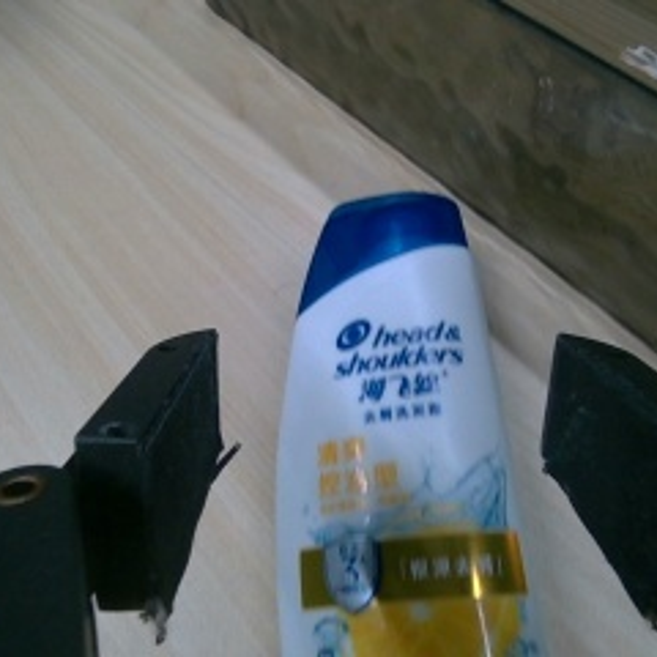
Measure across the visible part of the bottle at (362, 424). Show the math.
True span ≈ 5.6 cm
Endpoints: (280, 424), (502, 424)
Span in the image = 502 − 280 = 222 px
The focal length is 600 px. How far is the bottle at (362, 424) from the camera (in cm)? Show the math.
Distance = focal length × true span / span in the image = 600 × 5.6 / 222 = 15.1 cm
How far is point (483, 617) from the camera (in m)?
0.122
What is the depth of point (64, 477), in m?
0.066
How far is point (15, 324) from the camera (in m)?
0.206
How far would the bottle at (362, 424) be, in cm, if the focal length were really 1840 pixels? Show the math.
Distance = focal length × true span / span in the image = 1840 × 5.6 / 222 = 46.4 cm
